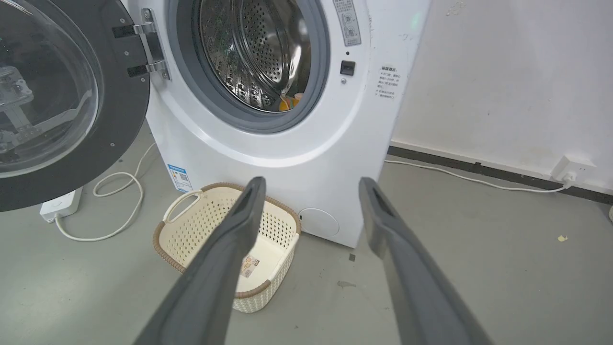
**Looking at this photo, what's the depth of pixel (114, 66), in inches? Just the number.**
17.2

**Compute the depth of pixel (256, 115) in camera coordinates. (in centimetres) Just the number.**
58.1

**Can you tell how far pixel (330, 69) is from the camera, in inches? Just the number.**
16.1

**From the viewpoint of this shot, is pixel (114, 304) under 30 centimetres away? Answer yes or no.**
No.

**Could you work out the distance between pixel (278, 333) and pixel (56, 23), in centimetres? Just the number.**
70.0

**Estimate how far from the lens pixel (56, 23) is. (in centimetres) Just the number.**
34.0

